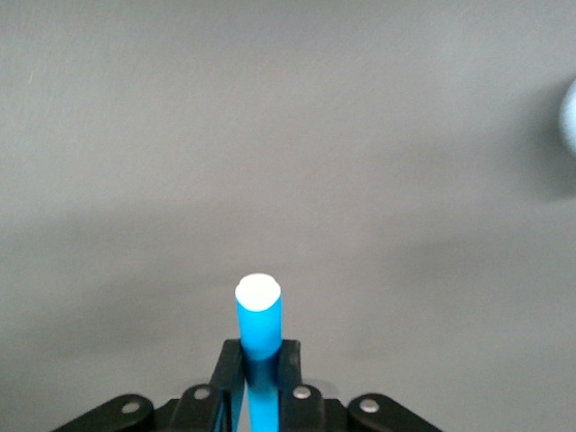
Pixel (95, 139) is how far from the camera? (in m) 0.280 m
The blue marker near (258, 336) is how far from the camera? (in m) 0.132 m
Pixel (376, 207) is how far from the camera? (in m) 0.310 m
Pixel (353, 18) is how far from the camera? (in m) 0.275 m
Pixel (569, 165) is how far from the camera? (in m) 0.314 m
